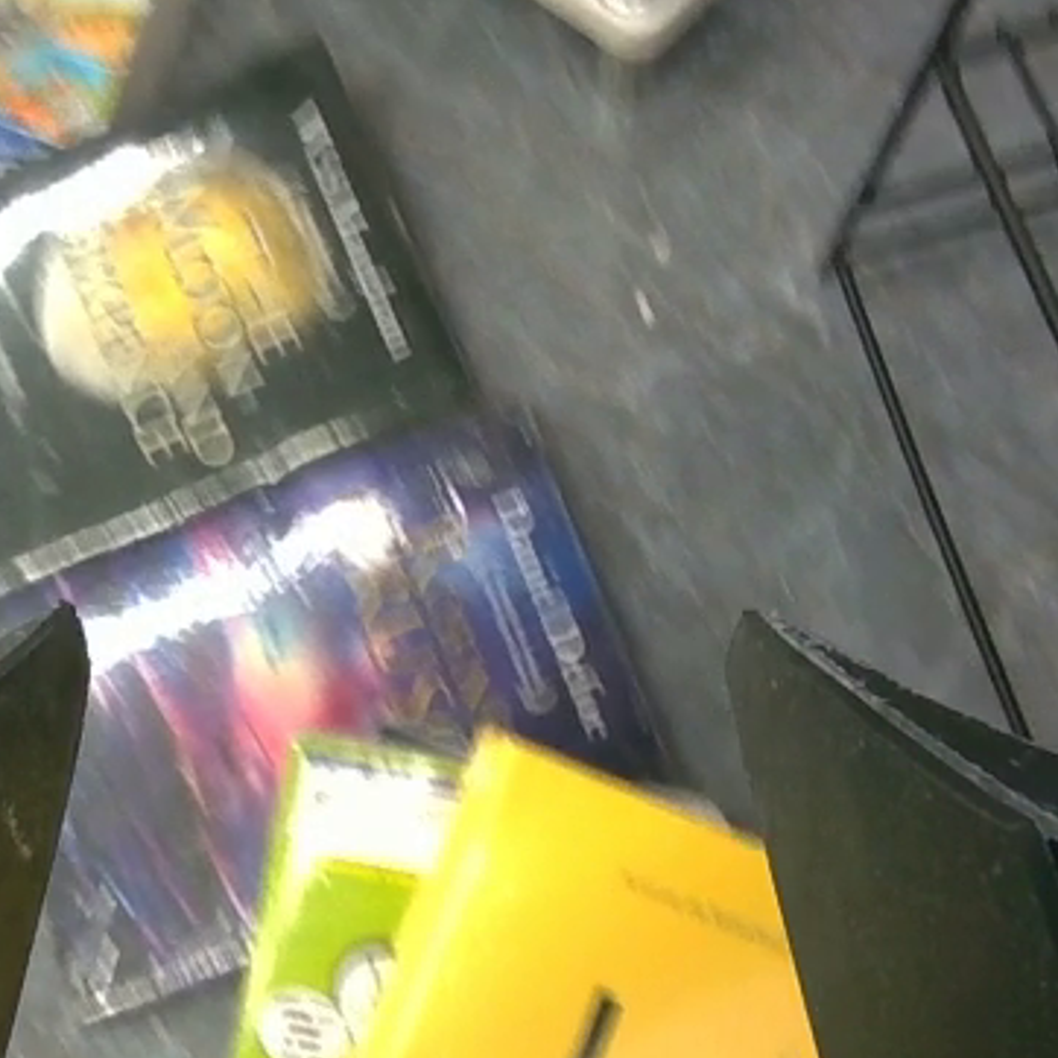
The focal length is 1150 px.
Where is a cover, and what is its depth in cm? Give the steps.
Location: (106, 343)
Endpoints: (61, 155), (208, 506)
Size in the image = √((208 - 61)² + (506 - 155)²) = 381 px
Real size ≈ 14.4 cm
Distance from the camera = focal length · real size / size in the image = 1150 · 14.4 / 381 = 43.5 cm
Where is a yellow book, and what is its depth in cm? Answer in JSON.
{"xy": [591, 1027], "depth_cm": 30.9}
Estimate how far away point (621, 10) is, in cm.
39.0
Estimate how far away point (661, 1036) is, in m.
0.307
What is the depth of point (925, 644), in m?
0.389
